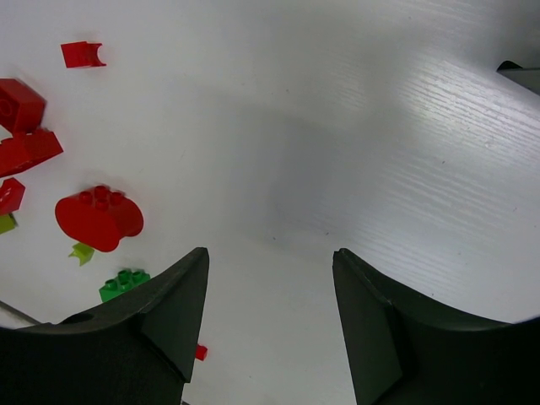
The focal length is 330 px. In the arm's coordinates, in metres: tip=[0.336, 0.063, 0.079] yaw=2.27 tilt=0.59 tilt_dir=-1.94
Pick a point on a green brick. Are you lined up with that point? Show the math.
Green brick: at (124, 283)
Going straight down, the gripper lands at: (313, 192)
Gap right in the picture ≈ -0.166 m
Gap up in the picture ≈ -0.095 m
Picture right, in the arm's axes = (cos(yaw), sin(yaw)) = (cos(2.27), sin(2.27)) = (-0.644, 0.765)
Picture up, in the arm's axes = (-sin(yaw), cos(yaw)) = (-0.765, -0.644)
Move = gap right * picture right + gap up * picture up = -0.166 * (-0.644, 0.765) + (-0.095) * (-0.765, -0.644) = (0.180, -0.066) m
New position = tip + move = (0.336, 0.063) + (0.180, -0.066) = (0.516, -0.003) m
Distance to move = sqrt(0.180^2 + (-0.066)^2) = 0.192 m
Lined up (within 0.02 m)? 0.192 >= 0.02, so no
